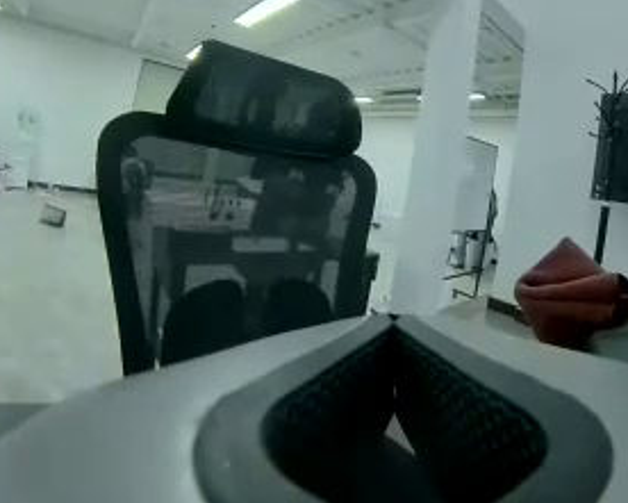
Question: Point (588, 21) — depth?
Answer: 158.7 cm

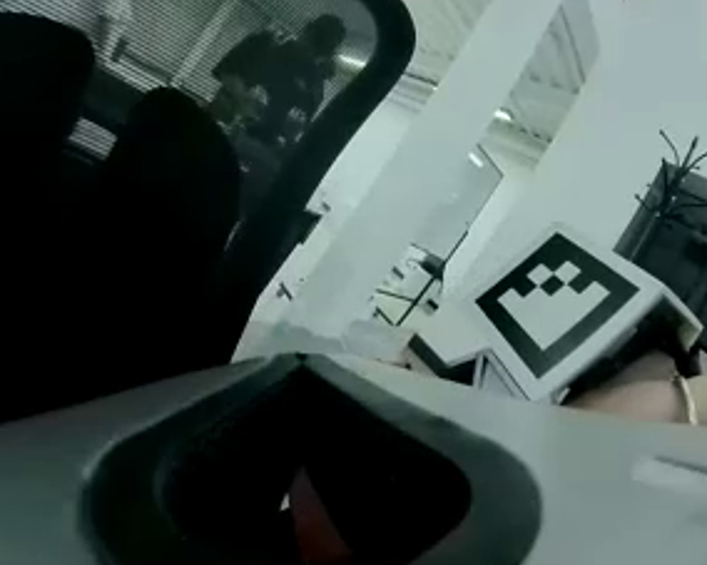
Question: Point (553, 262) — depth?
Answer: 15.9 cm

